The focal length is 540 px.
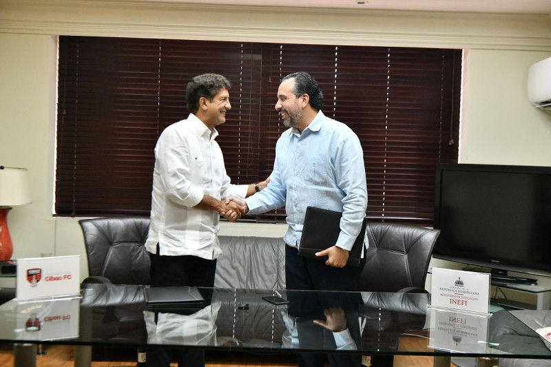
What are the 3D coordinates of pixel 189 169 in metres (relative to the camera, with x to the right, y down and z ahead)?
(-0.42, -0.07, 2.64)

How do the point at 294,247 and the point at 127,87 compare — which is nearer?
the point at 294,247

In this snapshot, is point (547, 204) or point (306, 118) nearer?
point (306, 118)

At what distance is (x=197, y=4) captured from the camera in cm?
423

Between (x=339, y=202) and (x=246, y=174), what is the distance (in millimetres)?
1949

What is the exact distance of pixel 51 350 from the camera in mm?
3852

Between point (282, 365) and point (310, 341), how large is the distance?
7.27ft

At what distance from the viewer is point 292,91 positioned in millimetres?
2615

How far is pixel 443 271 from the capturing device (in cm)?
202

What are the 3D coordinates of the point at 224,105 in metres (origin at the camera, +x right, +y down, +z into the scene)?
(-0.26, -0.40, 2.79)

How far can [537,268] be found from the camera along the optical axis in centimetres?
374

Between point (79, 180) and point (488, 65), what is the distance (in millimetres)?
3402

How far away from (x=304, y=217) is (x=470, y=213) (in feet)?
6.32

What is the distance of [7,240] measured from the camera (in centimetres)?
394

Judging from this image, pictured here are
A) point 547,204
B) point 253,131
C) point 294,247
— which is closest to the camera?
point 294,247

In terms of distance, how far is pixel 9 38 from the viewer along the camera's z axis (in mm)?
4215

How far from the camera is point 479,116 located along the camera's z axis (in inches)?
170

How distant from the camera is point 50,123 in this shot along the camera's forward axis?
428 centimetres

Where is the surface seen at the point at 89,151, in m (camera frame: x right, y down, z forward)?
(-1.50, -0.26, 4.38)

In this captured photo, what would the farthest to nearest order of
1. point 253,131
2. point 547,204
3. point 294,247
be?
point 253,131 > point 547,204 > point 294,247

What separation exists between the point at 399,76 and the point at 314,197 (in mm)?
2265

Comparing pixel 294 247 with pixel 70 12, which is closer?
pixel 294 247

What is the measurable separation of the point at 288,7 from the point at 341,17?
0.43 meters
